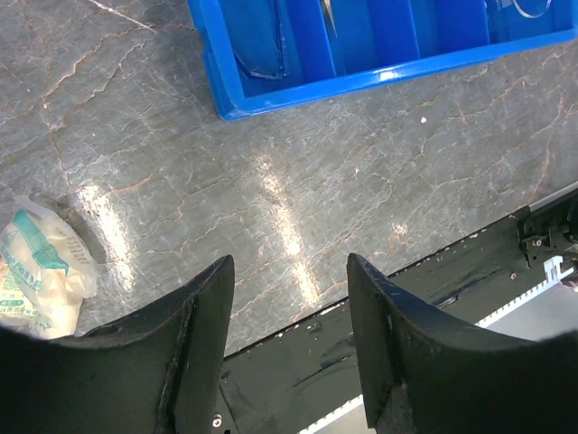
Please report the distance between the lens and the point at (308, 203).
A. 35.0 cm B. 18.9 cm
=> A
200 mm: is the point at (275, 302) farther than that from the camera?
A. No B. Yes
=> B
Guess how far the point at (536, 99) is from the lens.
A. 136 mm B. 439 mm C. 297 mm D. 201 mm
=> B
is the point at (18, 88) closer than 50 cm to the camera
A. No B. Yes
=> B
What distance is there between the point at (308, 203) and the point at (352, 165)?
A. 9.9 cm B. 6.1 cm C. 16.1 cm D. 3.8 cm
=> B
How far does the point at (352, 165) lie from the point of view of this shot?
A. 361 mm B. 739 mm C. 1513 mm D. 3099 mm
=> A
